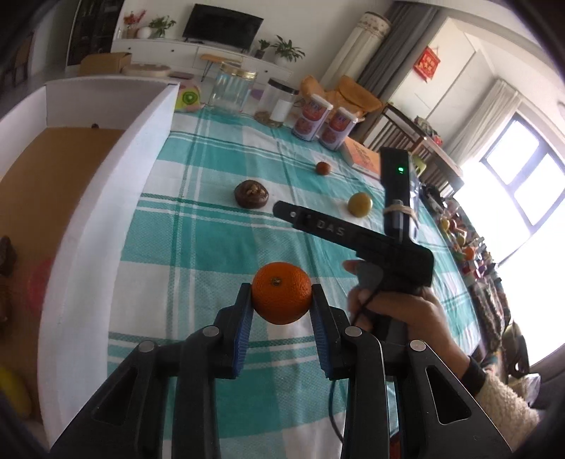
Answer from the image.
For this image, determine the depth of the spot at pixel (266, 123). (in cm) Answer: Depth: 49.9 cm.
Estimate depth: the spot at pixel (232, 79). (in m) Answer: That's 0.386 m.
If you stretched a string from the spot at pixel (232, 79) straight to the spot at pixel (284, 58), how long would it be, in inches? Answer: Approximately 97.0 in.
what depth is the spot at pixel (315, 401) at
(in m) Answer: Estimated at 0.177 m.
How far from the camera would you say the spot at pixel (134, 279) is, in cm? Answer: About 18.0 cm.
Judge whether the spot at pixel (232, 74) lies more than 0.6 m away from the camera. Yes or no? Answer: no
